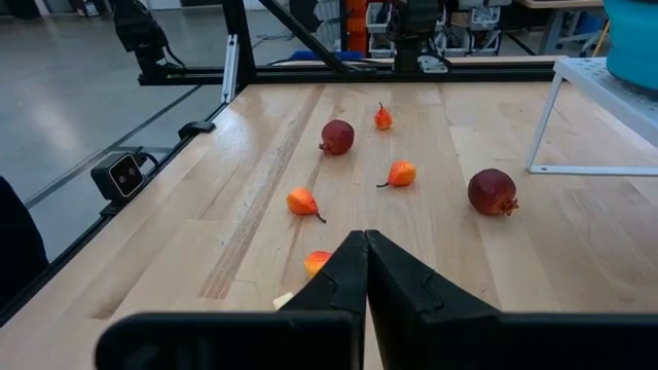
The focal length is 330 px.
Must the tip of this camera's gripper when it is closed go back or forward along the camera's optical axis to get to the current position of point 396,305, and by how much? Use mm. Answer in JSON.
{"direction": "back", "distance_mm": 39}

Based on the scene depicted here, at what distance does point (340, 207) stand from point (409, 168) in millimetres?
98

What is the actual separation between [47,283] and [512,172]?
533 mm

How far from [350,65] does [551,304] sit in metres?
0.639

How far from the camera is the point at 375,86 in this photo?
2.326 ft

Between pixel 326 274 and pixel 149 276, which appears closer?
pixel 326 274

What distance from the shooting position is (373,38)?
2442 millimetres

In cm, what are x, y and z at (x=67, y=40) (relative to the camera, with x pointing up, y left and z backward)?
(230.7, 416.3, -523.8)

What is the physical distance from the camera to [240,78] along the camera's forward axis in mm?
753

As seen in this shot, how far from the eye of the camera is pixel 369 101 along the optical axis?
0.647m

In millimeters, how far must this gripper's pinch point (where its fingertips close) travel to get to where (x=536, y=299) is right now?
246

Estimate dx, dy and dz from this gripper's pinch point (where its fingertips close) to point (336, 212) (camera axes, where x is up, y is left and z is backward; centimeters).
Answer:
(-1.1, 0.3, -27.5)

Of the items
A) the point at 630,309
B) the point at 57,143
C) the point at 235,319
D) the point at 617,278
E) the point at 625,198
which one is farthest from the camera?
the point at 57,143

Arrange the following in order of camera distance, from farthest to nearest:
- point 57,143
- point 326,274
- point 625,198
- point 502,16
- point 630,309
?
point 57,143 → point 502,16 → point 625,198 → point 630,309 → point 326,274

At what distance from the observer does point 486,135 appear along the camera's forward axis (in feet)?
1.674

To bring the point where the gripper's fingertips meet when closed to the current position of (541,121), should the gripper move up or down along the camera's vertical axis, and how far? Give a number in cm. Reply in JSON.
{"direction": "up", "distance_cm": 9.4}

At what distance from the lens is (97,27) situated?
5.311 metres

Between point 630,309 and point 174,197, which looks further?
point 174,197

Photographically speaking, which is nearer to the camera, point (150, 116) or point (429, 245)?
point (429, 245)

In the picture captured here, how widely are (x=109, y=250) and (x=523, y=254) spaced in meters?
0.423

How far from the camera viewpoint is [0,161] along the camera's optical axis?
2355 mm

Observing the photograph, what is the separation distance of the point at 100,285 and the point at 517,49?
3.916 metres

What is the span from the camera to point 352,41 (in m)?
2.674

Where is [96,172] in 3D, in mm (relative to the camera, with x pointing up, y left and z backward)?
(17, 277, -391)

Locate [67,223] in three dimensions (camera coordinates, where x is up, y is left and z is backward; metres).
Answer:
(-0.197, 1.396, -1.756)

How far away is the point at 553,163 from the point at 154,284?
0.491 metres

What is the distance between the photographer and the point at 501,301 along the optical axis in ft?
0.911
